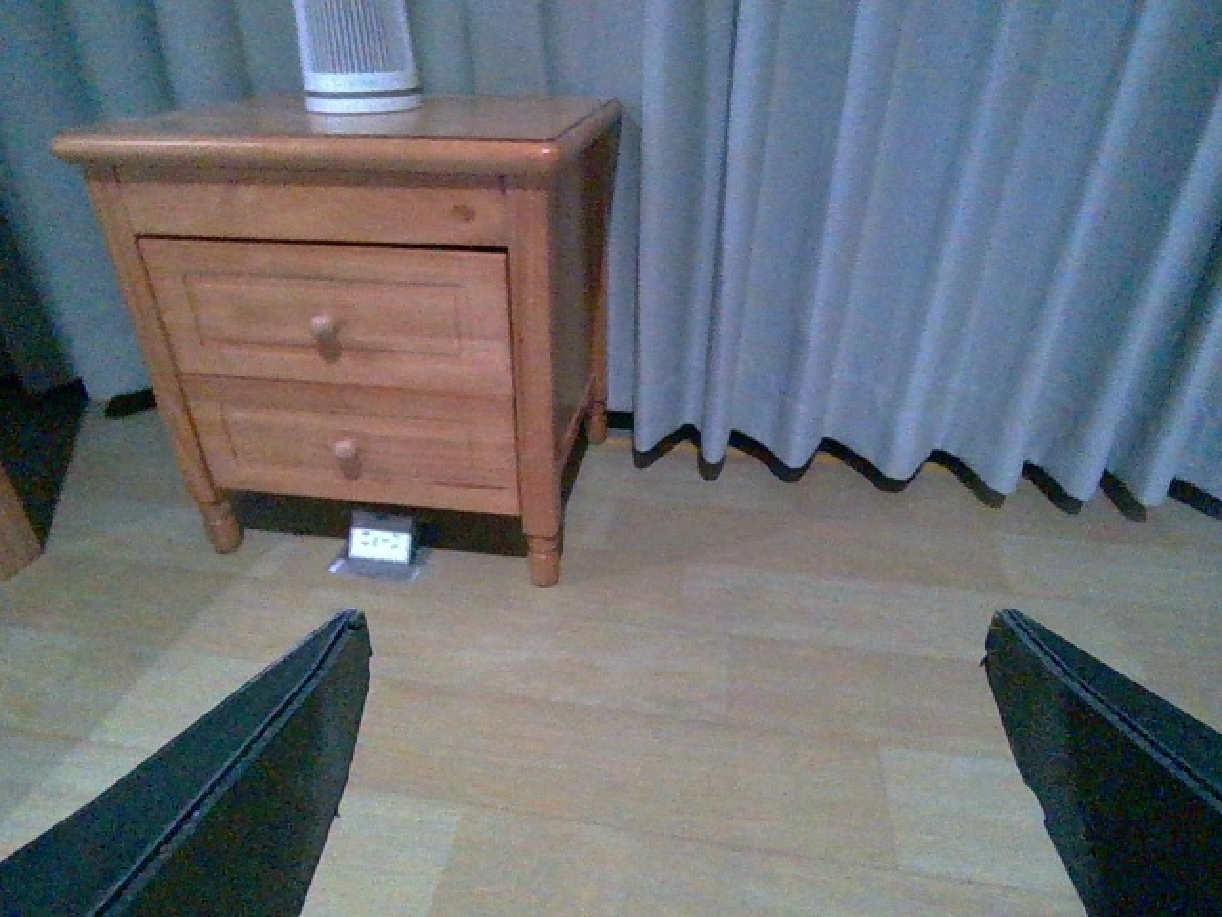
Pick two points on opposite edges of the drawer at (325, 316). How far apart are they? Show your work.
Real size ≈ 14.0 cm
Edge pixels: (322, 381), (329, 244)
Size in pixels = √((329 - 322)² + (381 - 244)²) = 137 px
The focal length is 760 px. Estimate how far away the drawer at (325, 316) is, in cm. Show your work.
Distance from the camera = focal length × real size / size in pixels = 760 × 14.0 / 137 = 77.7 cm
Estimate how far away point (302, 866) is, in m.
0.084
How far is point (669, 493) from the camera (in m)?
1.120
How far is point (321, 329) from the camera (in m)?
0.738
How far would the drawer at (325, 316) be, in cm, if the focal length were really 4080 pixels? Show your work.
Distance from the camera = focal length × real size / size in pixels = 4080 × 14.0 / 137 = 416.9 cm
